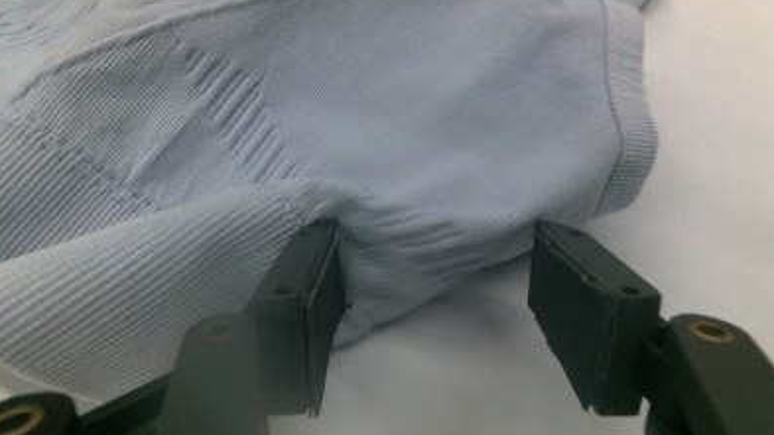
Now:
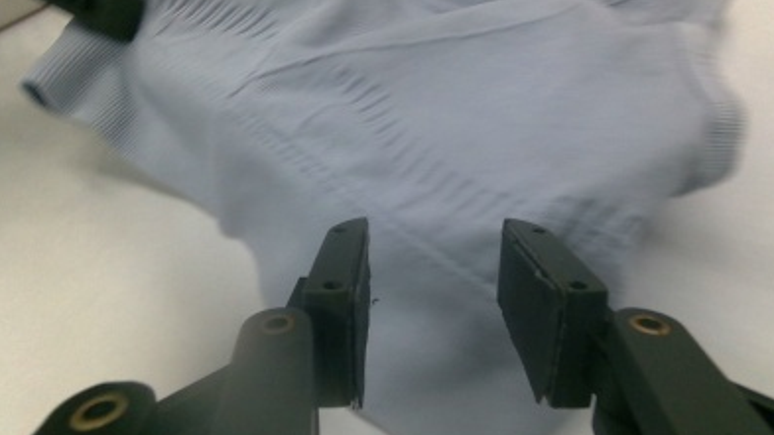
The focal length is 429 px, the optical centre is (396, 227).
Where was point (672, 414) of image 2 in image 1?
on the gripper
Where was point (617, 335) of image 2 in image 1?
on the gripper
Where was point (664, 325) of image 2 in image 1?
on the gripper
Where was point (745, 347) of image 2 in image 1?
out of view
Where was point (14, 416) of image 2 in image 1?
out of view
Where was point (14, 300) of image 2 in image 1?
out of view
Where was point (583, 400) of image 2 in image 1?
on the gripper
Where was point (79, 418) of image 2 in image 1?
on the gripper
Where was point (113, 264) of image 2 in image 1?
out of view
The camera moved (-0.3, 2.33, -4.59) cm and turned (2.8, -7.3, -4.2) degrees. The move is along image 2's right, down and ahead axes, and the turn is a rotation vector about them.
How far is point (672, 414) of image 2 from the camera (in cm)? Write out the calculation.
Match in image 1: it moves with the camera, so can't triangulate
Depth ≈ 5.0 cm
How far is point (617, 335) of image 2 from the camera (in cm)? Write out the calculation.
Match in image 1: it moves with the camera, so can't triangulate
Depth ≈ 6.7 cm
